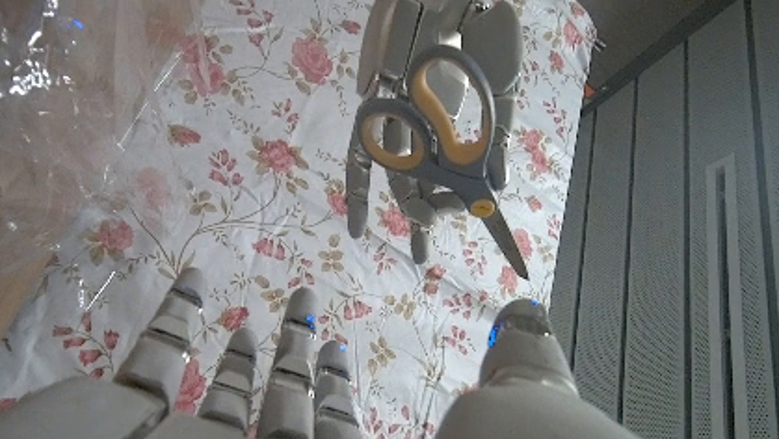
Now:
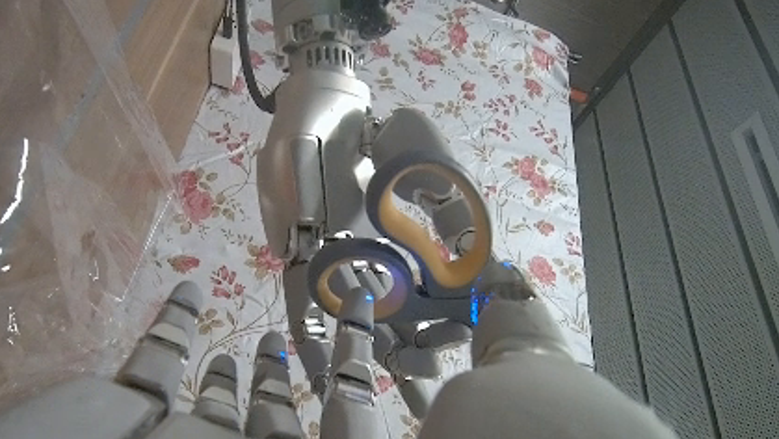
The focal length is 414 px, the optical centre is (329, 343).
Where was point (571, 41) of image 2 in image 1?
[600, 27]
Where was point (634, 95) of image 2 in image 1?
[635, 105]
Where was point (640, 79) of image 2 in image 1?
[644, 90]
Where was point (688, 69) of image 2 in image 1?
[689, 94]
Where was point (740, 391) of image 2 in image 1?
[647, 396]
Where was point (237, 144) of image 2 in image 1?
[258, 21]
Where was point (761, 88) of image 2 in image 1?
[743, 131]
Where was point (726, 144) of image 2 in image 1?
[699, 175]
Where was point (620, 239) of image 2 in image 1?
[585, 240]
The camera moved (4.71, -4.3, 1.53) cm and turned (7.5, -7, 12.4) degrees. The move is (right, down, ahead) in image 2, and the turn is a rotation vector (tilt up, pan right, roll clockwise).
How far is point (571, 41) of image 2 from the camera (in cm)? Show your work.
Same point in image 1: (600, 27)
Lens distortion: small, but non-square pixels can throw off triangulation
Depth by eye ≈ 179.8 cm
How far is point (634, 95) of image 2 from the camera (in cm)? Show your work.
Same point in image 1: (635, 105)
Lens distortion: small, but non-square pixels can throw off triangulation
Depth by eye ≈ 177.2 cm
